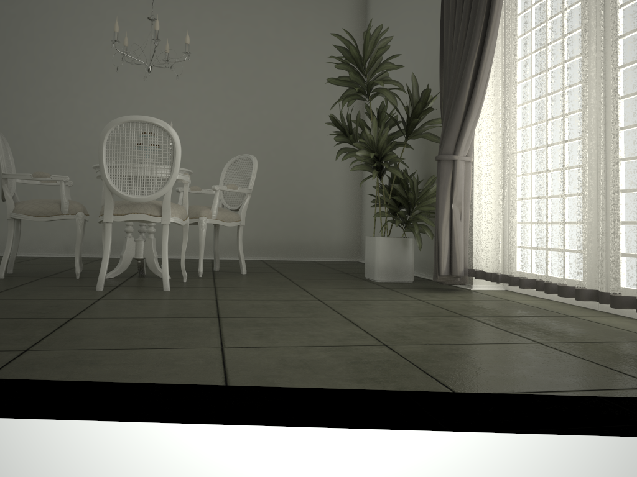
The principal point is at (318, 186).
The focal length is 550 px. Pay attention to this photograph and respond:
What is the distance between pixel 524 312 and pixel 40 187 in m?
5.43

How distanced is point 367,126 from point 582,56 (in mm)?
2226

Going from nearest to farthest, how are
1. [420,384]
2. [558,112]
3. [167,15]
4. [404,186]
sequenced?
[420,384] < [558,112] < [404,186] < [167,15]

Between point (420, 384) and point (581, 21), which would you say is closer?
point (420, 384)

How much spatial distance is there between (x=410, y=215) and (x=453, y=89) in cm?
115

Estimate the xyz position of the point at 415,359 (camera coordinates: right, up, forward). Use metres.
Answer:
(0.32, -0.56, 1.79)

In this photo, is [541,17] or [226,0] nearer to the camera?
[541,17]

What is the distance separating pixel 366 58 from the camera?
440 cm

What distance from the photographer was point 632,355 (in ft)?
6.35

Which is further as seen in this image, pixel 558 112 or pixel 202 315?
pixel 558 112

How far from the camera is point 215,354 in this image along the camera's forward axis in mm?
1767

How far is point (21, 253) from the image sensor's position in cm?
614

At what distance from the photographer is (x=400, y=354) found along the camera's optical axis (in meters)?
1.84

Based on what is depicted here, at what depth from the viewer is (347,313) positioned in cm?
268

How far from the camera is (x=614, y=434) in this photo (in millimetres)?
1440

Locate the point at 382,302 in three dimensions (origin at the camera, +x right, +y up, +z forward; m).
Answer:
(0.37, -0.66, 3.15)

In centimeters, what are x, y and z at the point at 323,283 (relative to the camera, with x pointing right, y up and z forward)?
(3, -72, 410)

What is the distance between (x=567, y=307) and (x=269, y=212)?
4.11m

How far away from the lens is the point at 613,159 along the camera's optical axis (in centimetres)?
249

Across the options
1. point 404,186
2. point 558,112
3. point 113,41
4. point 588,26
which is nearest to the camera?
point 588,26

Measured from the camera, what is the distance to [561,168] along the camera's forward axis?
287 centimetres

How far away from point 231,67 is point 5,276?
3712mm

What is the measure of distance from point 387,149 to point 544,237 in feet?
4.76
